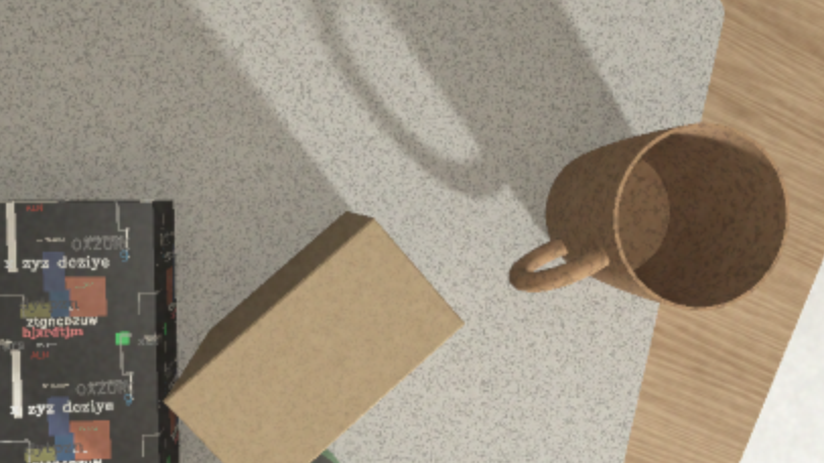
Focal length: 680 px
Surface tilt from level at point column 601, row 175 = 89°
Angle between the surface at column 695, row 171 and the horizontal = 87°
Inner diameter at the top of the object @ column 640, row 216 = 7.9 cm
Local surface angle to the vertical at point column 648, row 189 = 90°
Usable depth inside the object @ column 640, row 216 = 8.9 cm
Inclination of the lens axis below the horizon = 80°
